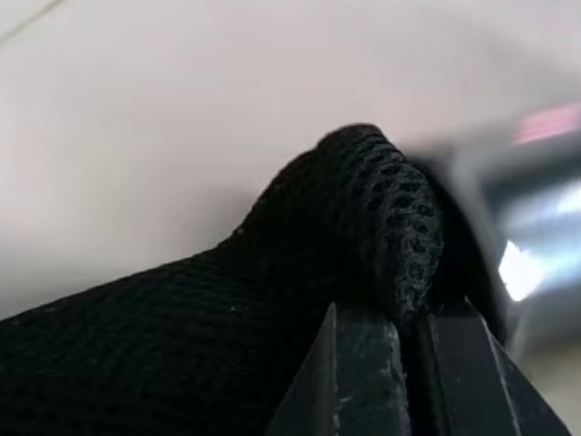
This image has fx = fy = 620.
- between pixel (36, 402) and pixel (398, 239) which is further from camera
Reply in plain English.
- Pixel (36, 402), I'd say.
- Calculate the distance from pixel (190, 328) to pixel (36, 402). Give it in cm. Reply in plain English.
- That's roughly 3 cm.
- What is the depth value of the black drawstring pouch @ (65, 406) in cm? Reply in plain English.
- 10 cm from the camera.
- How far off is pixel (517, 251) from whoever took this picture in cm? Reply in plain English.
- Pixel (517, 251) sits about 9 cm away.
- What depth would a depth sensor at the camera report for pixel (420, 193) in cm? Reply in plain English.
- Roughly 9 cm.
